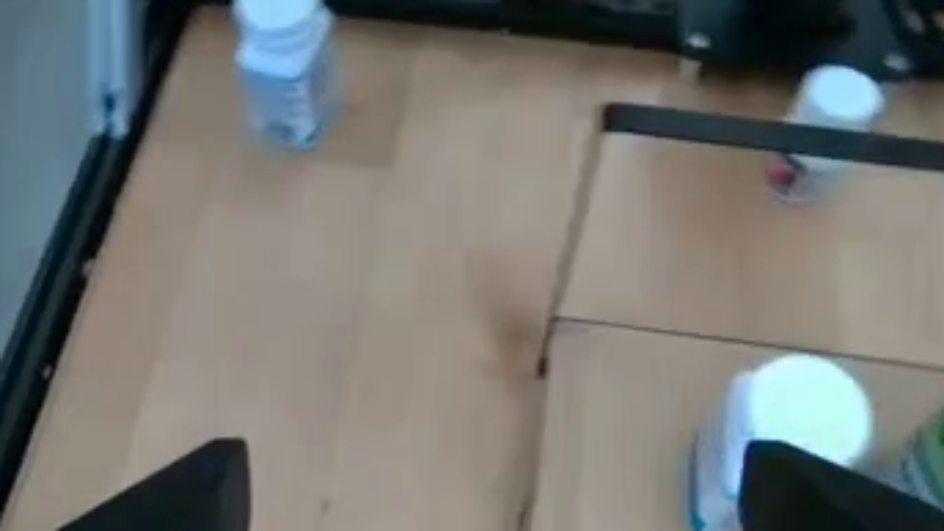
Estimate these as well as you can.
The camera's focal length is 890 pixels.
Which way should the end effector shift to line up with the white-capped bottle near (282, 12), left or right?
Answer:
Left.
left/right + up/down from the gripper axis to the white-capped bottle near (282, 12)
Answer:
7.3 cm left, 5.5 cm up.
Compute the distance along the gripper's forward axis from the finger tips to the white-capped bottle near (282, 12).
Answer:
~36.7 cm.
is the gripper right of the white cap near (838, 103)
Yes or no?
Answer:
No.
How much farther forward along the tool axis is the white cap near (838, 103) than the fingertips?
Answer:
~33.6 cm.
